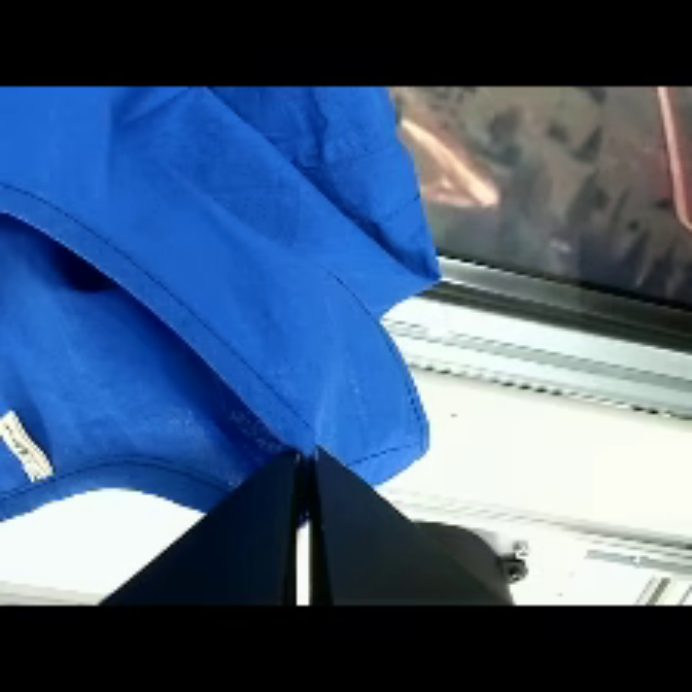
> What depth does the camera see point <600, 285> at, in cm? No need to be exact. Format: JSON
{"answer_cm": 37}
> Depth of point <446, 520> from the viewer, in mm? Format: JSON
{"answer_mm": 442}
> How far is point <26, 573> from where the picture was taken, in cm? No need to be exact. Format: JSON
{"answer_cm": 46}
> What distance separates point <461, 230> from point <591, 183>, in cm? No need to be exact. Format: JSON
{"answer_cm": 6}
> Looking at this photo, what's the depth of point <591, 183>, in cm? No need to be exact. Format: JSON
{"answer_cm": 34}
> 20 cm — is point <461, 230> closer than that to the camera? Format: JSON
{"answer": false}
